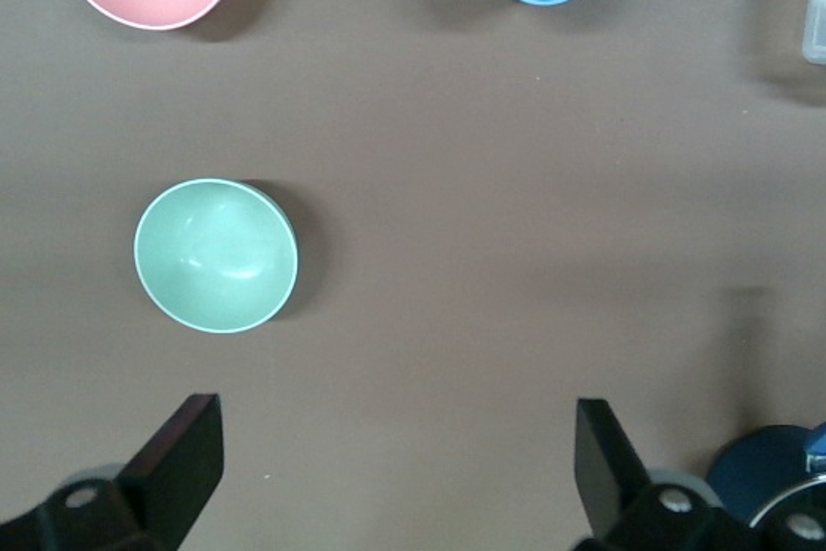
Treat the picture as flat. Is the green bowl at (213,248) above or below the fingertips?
above
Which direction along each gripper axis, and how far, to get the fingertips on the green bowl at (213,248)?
left 19.5 cm, down 3.5 cm, forward 38.2 cm
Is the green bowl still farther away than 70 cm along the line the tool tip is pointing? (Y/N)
N
